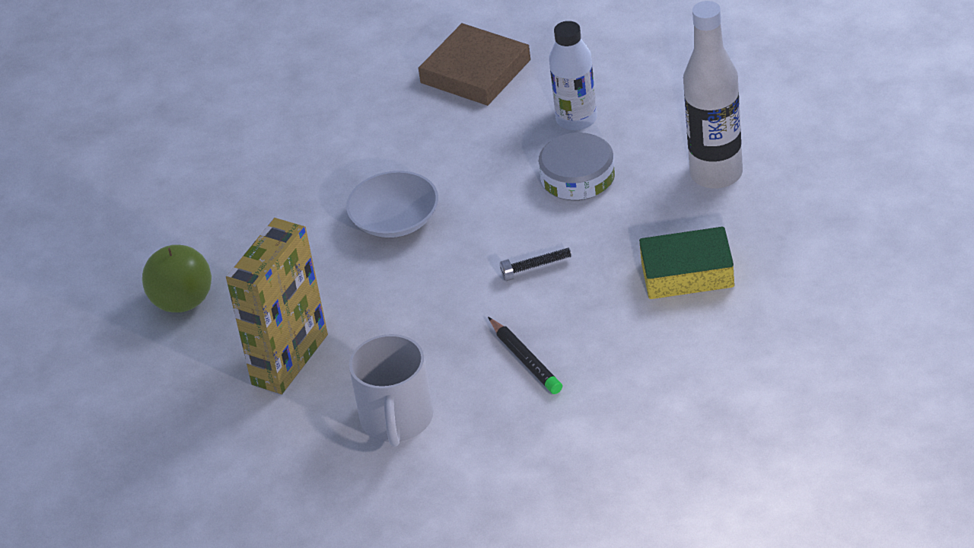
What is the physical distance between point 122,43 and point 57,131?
6.81 inches

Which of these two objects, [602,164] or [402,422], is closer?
[402,422]

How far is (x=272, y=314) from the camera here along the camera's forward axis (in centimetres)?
274.2

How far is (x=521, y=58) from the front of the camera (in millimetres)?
3151

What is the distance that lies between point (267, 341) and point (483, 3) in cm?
68.7

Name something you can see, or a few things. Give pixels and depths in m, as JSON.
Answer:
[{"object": "bottle", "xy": [711, 104], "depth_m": 2.888}, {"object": "box", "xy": [277, 305], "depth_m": 2.747}]

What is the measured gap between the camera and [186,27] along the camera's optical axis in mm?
3291

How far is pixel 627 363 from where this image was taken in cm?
278.8

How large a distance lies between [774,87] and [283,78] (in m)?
0.59

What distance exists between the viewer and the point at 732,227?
2923mm

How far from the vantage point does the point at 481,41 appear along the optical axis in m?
3.17

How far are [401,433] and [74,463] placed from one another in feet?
1.14

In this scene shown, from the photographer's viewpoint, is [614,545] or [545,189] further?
[545,189]

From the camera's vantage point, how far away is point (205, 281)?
2889 mm

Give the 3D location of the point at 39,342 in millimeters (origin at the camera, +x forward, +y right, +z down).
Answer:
(2906, -492, 76)

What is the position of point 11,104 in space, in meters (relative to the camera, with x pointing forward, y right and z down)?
(3.216, -0.579, -0.206)

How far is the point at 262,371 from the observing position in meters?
2.80

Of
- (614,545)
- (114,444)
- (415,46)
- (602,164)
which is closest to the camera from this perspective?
(614,545)
